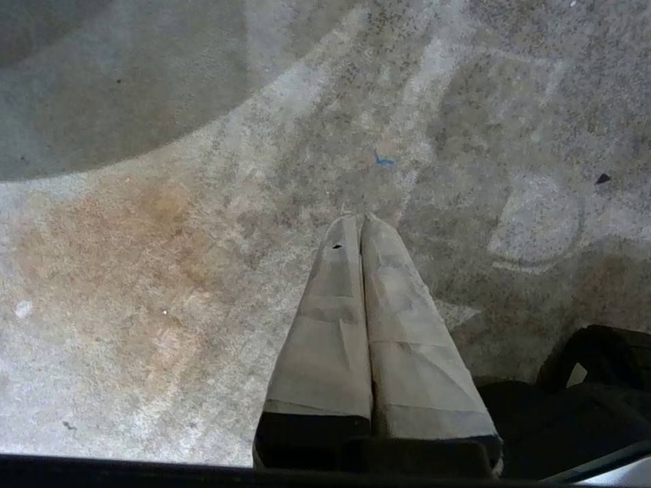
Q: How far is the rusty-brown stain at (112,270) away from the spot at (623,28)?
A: 59.5cm
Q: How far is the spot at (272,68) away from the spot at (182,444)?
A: 47.9cm
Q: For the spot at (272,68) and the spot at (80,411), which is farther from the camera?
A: the spot at (80,411)
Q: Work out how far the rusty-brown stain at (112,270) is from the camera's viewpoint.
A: 50.4cm
